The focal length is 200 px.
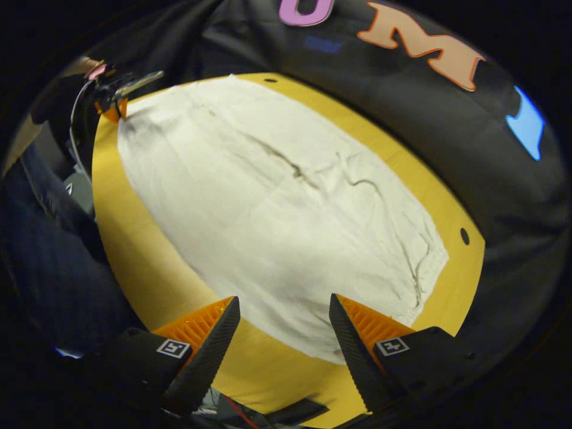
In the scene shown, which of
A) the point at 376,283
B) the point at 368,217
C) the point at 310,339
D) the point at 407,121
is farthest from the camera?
the point at 407,121

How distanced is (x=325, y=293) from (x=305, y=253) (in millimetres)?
60

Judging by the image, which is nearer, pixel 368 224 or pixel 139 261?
pixel 139 261

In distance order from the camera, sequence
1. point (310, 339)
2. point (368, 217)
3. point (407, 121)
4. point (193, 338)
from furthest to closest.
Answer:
point (407, 121)
point (368, 217)
point (310, 339)
point (193, 338)

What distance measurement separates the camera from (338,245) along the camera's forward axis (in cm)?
23.9

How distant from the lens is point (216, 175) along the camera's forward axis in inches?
10.14

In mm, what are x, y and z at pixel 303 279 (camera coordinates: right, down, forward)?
(20, 85, 207)

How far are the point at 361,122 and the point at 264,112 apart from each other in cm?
30.1

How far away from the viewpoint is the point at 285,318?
0.591ft

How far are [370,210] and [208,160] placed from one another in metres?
0.273

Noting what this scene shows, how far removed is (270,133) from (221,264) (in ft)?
0.912

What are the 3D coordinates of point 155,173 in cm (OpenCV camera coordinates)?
(-20.3, -7.4, 24.1)

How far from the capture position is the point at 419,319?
204mm

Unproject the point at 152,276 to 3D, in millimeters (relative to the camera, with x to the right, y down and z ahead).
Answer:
(-156, 81, 171)

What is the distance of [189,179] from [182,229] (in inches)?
3.51

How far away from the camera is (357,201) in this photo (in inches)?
11.42

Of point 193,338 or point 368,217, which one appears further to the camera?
point 368,217

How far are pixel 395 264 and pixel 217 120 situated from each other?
440 millimetres

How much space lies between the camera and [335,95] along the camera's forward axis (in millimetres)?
535

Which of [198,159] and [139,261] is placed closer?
[139,261]

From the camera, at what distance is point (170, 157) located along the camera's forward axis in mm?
262

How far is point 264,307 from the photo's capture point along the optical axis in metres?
0.183

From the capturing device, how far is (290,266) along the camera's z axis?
212mm
